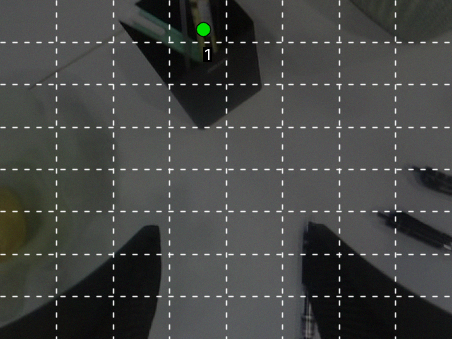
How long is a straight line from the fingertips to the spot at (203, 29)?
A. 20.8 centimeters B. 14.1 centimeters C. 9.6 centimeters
A
